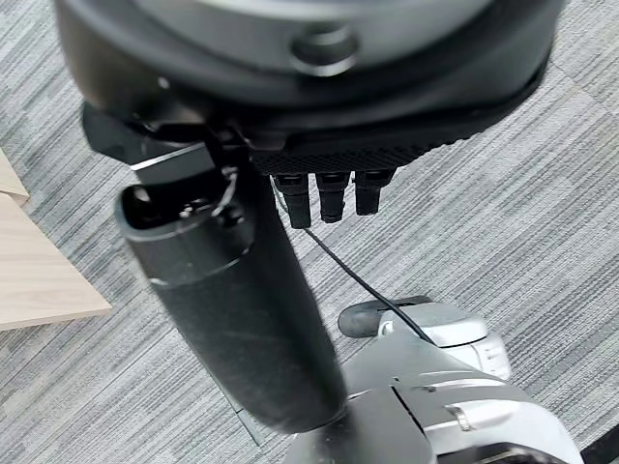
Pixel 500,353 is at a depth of 363 millimeters.
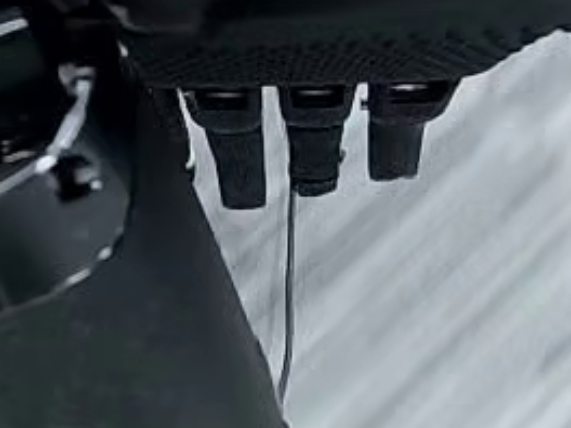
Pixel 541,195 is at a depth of 621 millimeters.
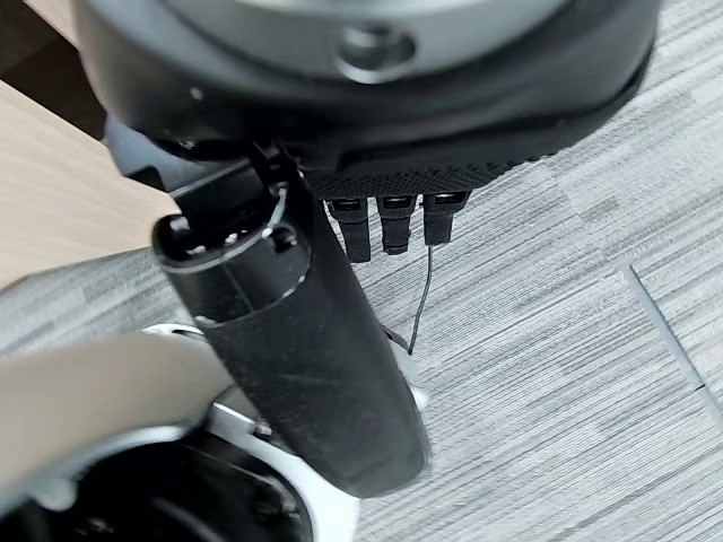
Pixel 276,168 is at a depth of 66 millimeters.
